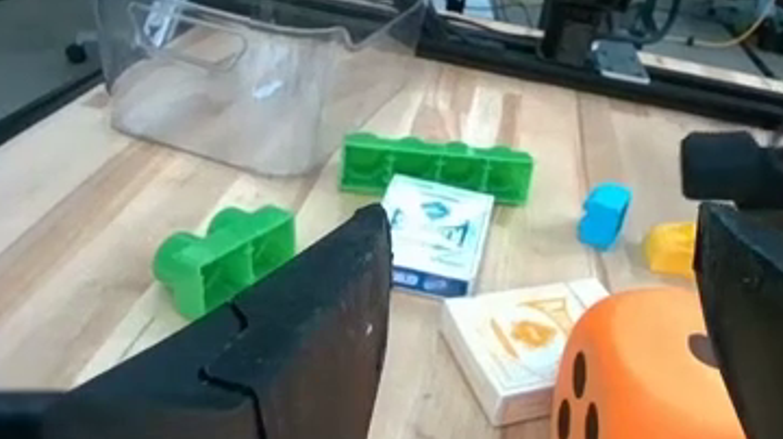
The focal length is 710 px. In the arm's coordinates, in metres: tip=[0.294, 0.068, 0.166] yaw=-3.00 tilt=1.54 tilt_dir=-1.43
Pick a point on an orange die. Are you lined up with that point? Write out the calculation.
Orange die: at (655, 390)
Going straight down, the gripper lands: below the image
Offset right in the image: about 0.060 m
Offset up in the image: about 0.089 m
Image right, in the arm's axes = (cos(yaw), sin(yaw)) = (cos(-3.00), sin(-3.00)) = (-0.990, -0.141)
Image up, in the arm's axes = (-sin(yaw), cos(yaw)) = (0.141, -0.990)
Move = offset right * image right + offset up * image up = 0.060 * (-0.990, -0.141) + 0.089 * (0.141, -0.990) = (-0.047, -0.097) m
Target = tip + move = (0.294, 0.068) + (-0.047, -0.097) = (0.247, -0.029) m
Distance to move = sqrt((-0.047)^2 + (-0.097)^2) = 0.108 m
Lined up (within 0.02 m)? 0.108 >= 0.02, so no
